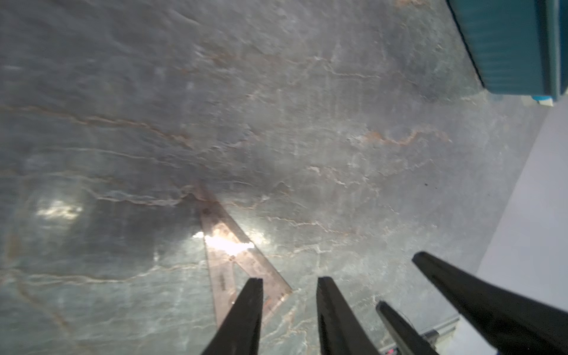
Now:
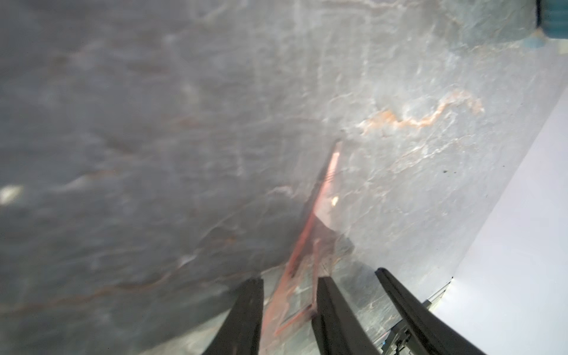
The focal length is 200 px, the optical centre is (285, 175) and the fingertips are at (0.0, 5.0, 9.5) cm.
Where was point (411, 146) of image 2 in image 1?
[394, 158]
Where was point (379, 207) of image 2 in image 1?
[374, 200]
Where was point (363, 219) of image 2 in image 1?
[363, 206]
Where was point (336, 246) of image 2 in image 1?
[344, 222]
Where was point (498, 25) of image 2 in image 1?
[448, 85]
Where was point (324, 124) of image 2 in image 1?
[338, 134]
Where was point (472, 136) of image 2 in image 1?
[445, 160]
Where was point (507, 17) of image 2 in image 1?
[453, 80]
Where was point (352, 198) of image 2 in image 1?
[354, 187]
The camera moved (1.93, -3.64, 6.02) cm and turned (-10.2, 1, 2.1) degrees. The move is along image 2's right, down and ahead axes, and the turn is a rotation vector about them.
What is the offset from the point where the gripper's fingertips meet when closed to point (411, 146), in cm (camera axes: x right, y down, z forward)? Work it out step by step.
Same point in image 1: (394, 158)
Lens distortion: small
With the camera's turn undone = (394, 158) rotated by (10.2, -1, -2.1) degrees = (392, 117)
Shift in y = 117 - 146 = -29 px
Pixels from centre = 117 - 175 = -58 px
Depth = (focal length * move down - pixels from centre * move ahead) / shift = (200 * (-3.64) - (-58) * 6.02) / (-29) = (-728 - (-349.16)) / (-29) = -378.84 / (-29) = 13.1 cm
Right of the camera = (x - centre x) * depth / focal length = (411 - 285) * 13.1 / 200 = 8.3 cm
Down from the camera = (y - centre y) * depth / focal length = (146 - 175) * 13.1 / 200 = -1.9 cm
Offset = (right, down, depth) - fingertips = (8.3, -1.9, 13.1) - (0.0, 5.0, 9.5) = (8.3, -6.9, 3.6) cm
Between the fingers? no
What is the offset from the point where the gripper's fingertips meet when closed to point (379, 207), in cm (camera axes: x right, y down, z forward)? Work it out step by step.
Same point in image 1: (374, 200)
Lens distortion: small
With the camera's turn undone = (374, 200) rotated by (10.2, -1, -2.1) degrees = (370, 161)
Shift in y = 161 - 207 = -46 px
Pixels from centre = 161 - 175 = -14 px
Depth = (focal length * move down - pixels from centre * move ahead) / shift = (200 * (-3.64) - (-14) * 6.02) / (-46) = (-728 - (-84.28)) / (-46) = -643.72 / (-46) = 14.0 cm
Right of the camera = (x - centre x) * depth / focal length = (379 - 285) * 14.0 / 200 = 6.6 cm
Down from the camera = (y - centre y) * depth / focal length = (207 - 175) * 14.0 / 200 = 2.2 cm
Offset = (right, down, depth) - fingertips = (6.6, 2.2, 14.0) - (0.0, 5.0, 9.5) = (6.6, -2.8, 4.5) cm
Between the fingers? no
